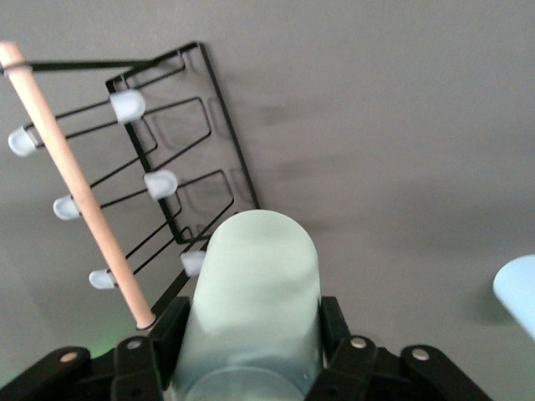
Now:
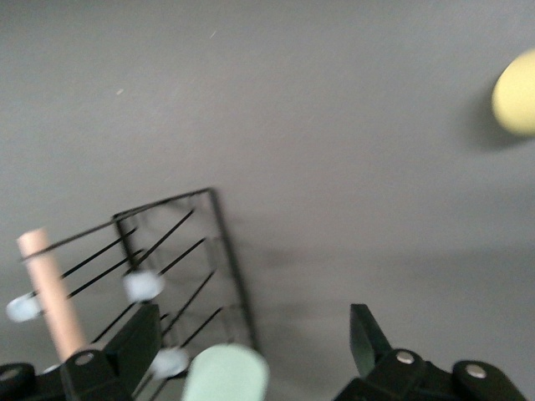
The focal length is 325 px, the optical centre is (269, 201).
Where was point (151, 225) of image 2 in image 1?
[145, 91]
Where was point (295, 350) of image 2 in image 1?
[296, 210]
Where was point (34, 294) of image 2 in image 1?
[28, 125]
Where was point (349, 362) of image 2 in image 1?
[349, 218]
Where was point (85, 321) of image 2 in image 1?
[96, 197]
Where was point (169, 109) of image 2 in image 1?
out of view
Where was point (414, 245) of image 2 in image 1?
[416, 87]
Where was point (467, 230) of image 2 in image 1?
[476, 64]
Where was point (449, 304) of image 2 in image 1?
[451, 151]
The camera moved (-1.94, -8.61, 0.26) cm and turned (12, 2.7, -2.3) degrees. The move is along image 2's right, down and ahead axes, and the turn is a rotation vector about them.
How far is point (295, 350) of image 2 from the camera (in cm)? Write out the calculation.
In image 1: (296, 210)
Lens distortion: small
With the camera's turn undone = (296, 210) rotated by (-12, -2.7, 2.3) degrees = (279, 280)
Disparity in y = 280 - 350 = -70 px
Pixels from centre = 280 - 201 = 79 px
Depth = (focal length * move down - pixels from centre * move ahead) / disparity = (325 * (-8.61) - 79 * 0.26) / (-70) = (-2798.25 - 20.54) / (-70) = -2818.79 / (-70) = 40.3 cm
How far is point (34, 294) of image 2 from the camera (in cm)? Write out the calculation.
In image 1: (28, 125)
Lens distortion: small
With the camera's turn undone = (28, 125) rotated by (-12, -2.7, 2.3) degrees = (13, 183)
Disparity in y = 183 - 294 = -111 px
Pixels from centre = 183 - 201 = -18 px
Depth = (focal length * move down - pixels from centre * move ahead) / disparity = (325 * (-8.61) - (-18) * 0.26) / (-111) = (-2798.25 - (-4.68)) / (-111) = -2793.57 / (-111) = 25.2 cm
